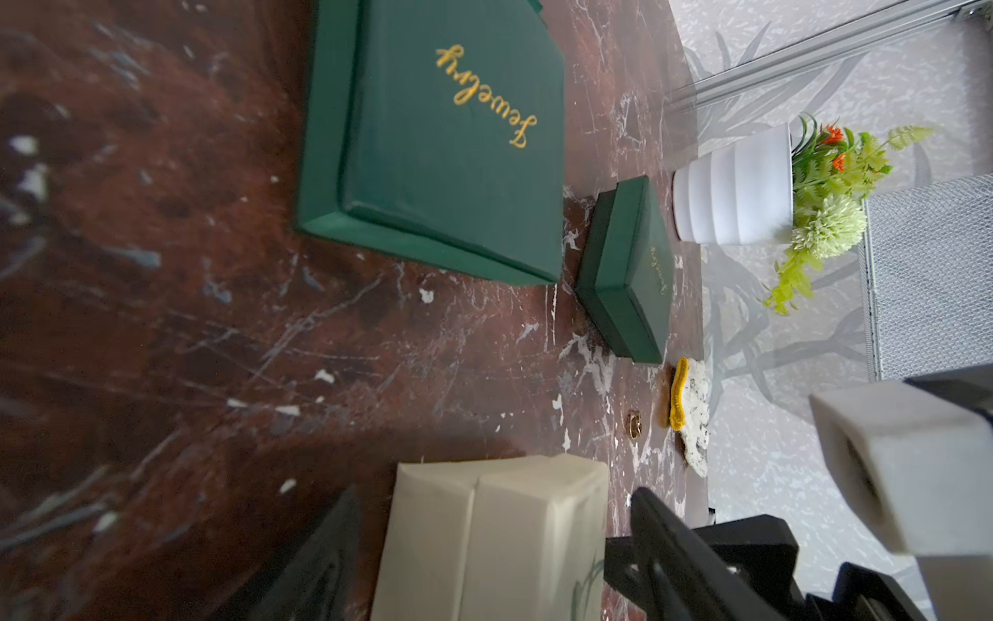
Input: If one sentence says the yellow fuzzy strip is not left of centre and another says the yellow fuzzy strip is not right of centre, which sentence is correct, the second or the first? Answer in JSON.
Output: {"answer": "the first"}
Input: If something struck the yellow fuzzy strip on its left as seen in the photo, would the yellow fuzzy strip move toward the middle or the edge of the frame? Answer in JSON.
Output: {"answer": "the edge"}
